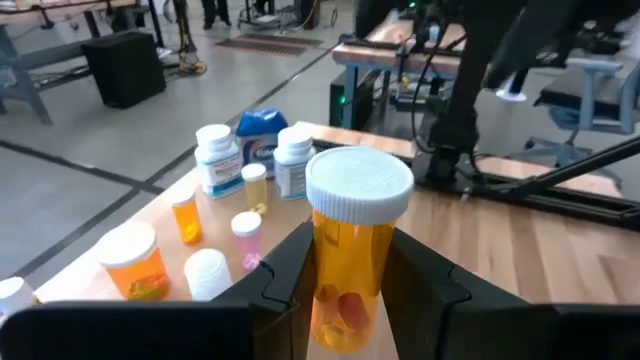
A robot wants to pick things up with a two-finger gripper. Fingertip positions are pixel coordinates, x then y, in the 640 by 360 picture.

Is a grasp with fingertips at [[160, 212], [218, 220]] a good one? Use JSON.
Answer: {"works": true}

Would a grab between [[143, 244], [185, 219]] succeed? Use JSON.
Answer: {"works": false, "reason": "finger_hits_object"}

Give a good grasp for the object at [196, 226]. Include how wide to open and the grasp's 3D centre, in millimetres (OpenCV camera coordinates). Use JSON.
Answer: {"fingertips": [[165, 225], [210, 211]], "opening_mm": 45, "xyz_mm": [-141, 38, 342]}

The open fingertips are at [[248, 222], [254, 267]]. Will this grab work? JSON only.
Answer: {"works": true}

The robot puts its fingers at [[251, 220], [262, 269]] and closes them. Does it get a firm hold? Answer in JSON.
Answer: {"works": true}

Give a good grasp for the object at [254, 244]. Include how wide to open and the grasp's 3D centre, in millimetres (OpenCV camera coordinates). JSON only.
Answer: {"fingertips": [[225, 249], [274, 238]], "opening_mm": 48, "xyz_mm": [-70, 60, 315]}

